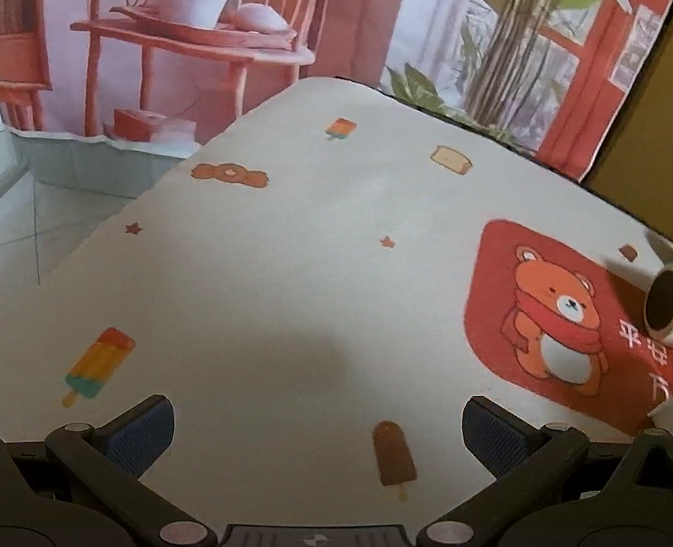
which farther point (508, 323) or point (343, 521) - Point (508, 323)
point (423, 369) distance from viewpoint - 0.258 m
sensor-to-point (453, 408) distance - 0.244 m
camera depth of point (315, 364) - 0.245 m
